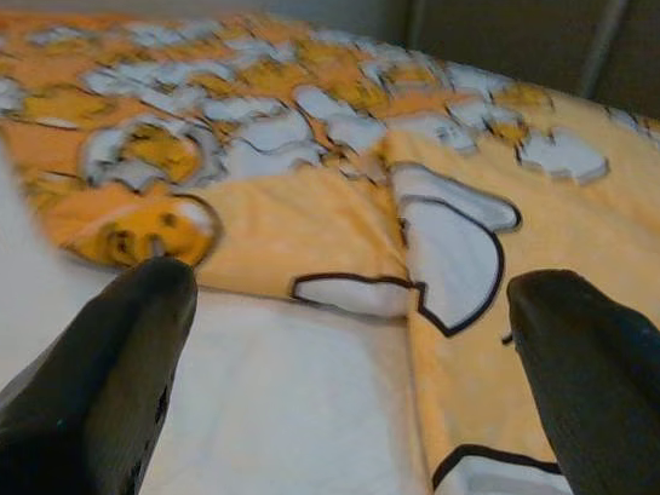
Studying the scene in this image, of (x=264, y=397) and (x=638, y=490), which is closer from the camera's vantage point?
(x=638, y=490)

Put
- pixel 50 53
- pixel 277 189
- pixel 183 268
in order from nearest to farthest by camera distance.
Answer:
pixel 183 268, pixel 277 189, pixel 50 53

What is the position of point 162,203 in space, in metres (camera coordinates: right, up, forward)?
(-0.137, 0.036, 0.398)

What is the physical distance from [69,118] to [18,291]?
13.05 inches

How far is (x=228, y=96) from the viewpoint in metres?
0.726

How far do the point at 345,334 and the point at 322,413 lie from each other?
0.066 meters

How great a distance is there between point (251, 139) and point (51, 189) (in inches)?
9.08

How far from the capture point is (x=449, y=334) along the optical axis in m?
0.314

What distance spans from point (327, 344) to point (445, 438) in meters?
0.105

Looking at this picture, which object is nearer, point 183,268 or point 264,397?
point 183,268

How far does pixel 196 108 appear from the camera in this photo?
67.7 cm

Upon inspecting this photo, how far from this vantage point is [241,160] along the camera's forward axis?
1.814ft

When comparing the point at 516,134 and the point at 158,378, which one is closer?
the point at 158,378

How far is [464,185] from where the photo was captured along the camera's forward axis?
41.5cm

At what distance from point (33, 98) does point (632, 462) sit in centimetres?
78.7

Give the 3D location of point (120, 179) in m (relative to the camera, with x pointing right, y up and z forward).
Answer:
(-0.206, 0.067, 0.476)

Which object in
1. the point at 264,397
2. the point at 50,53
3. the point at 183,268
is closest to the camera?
the point at 183,268

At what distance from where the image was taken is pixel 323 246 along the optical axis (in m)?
0.385

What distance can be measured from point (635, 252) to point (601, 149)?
33.9 cm

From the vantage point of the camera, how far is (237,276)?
0.378m

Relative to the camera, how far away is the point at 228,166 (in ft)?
1.771

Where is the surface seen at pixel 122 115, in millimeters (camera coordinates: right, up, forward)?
(-273, 174, 635)

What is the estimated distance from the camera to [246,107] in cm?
69.1
